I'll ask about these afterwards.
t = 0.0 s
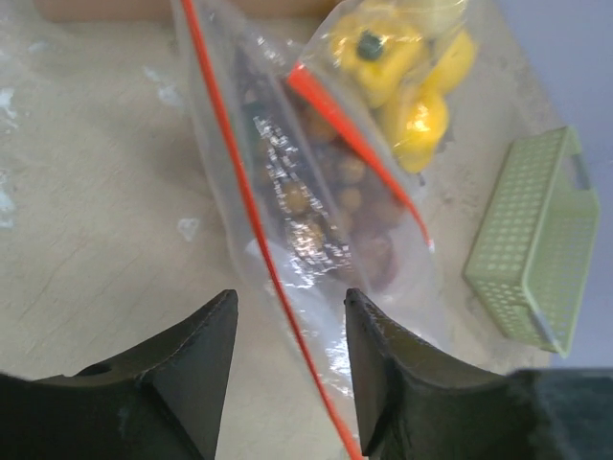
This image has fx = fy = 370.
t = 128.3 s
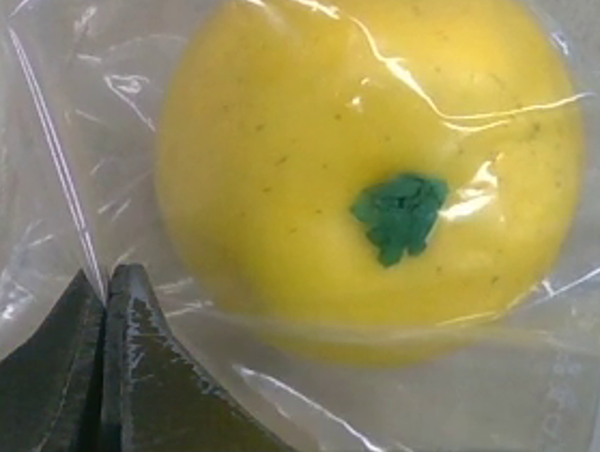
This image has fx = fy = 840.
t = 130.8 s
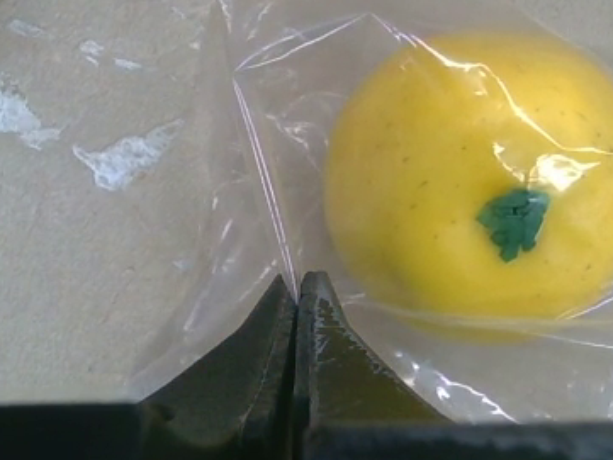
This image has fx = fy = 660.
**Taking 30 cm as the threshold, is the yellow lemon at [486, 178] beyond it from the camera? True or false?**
False.

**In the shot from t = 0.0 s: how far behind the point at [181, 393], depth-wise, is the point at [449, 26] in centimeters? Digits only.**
22.3

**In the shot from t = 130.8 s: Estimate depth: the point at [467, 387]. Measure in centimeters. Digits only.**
21.0

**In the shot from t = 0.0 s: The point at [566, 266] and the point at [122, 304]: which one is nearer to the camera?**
point at [122, 304]

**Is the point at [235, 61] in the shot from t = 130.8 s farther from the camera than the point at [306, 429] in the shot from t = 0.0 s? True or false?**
False.

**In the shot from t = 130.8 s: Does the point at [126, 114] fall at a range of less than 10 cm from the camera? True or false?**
False.

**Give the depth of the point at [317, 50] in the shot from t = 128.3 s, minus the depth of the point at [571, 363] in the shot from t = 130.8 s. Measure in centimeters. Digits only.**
-7.3

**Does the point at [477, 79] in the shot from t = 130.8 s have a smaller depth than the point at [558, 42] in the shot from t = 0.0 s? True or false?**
True.

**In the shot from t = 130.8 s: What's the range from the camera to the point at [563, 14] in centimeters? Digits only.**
21.7

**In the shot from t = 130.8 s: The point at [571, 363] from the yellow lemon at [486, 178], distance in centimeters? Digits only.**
11.2

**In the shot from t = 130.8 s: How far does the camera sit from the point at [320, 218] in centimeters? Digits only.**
19.9

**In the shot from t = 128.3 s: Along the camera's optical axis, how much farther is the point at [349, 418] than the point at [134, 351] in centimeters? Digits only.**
11.6

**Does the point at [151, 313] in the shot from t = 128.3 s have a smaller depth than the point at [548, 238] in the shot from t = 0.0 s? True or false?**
True.

